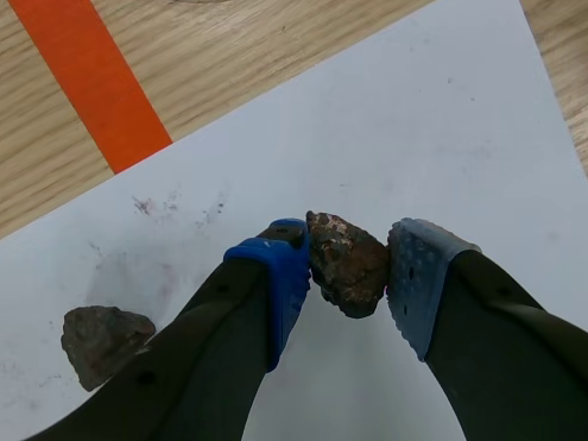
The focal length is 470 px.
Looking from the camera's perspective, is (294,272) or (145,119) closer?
(294,272)

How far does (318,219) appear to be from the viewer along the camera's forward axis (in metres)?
0.134

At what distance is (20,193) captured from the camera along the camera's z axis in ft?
0.467

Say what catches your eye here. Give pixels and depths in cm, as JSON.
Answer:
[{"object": "brown mineral", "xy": [347, 263], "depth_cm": 12.8}, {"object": "smaller grey mineral", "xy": [103, 342], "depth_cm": 12.8}, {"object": "white paper", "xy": [437, 127], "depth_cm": 15.3}]

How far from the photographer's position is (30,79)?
139 millimetres

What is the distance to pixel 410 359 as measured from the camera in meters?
0.161

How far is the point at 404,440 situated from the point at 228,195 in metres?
0.108

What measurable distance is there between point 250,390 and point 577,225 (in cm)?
13.0

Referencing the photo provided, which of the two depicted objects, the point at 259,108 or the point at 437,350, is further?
the point at 259,108

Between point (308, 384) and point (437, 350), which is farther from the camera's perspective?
point (308, 384)

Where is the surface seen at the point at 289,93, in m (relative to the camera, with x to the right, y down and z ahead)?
(-0.001, -0.039, 0.147)

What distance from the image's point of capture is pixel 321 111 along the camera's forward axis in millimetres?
149

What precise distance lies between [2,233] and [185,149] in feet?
0.199

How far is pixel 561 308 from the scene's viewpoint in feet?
0.542

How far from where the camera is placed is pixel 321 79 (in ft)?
0.484

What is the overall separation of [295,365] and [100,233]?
7.6cm

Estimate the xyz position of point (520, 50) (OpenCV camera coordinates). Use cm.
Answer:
(7.5, -5.6, 15.3)

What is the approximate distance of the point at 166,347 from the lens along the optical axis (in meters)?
0.081
